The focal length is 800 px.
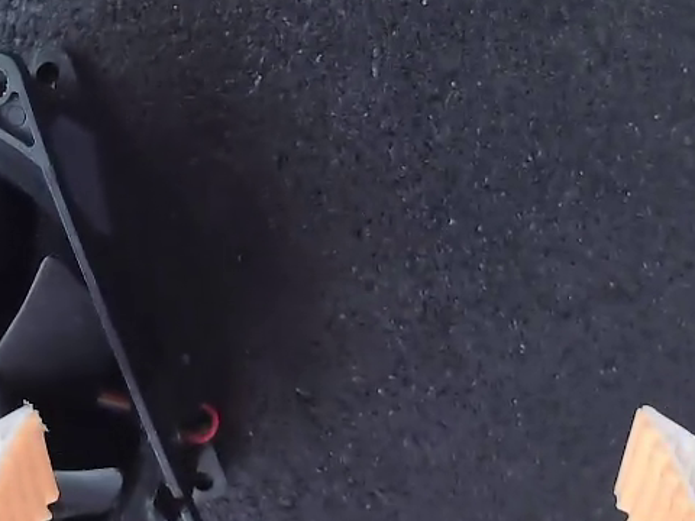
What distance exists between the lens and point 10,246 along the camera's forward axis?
117mm

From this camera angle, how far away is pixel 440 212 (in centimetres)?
14.7

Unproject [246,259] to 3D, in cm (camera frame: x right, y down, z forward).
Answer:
(-1.9, 0.0, 14.7)

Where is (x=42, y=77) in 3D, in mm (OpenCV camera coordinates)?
(-54, -34, 131)

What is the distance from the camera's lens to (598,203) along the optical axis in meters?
0.149

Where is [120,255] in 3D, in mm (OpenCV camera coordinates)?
(-42, -1, 145)

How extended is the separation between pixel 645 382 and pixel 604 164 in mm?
50

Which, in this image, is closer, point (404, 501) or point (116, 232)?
point (116, 232)

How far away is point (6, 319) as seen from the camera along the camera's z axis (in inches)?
4.68

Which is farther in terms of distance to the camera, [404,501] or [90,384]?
[404,501]

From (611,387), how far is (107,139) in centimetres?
11.4

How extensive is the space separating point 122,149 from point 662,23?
10.6 centimetres

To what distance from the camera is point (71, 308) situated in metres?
0.118

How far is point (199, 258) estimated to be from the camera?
0.147 m

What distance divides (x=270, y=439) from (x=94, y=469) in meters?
0.043

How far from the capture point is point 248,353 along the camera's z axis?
6.03 inches

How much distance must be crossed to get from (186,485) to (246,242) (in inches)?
1.82

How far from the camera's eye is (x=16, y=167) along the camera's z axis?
110mm

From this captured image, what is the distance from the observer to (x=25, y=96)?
4.06 inches

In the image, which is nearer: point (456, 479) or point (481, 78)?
point (481, 78)

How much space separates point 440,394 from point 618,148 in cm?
6.1
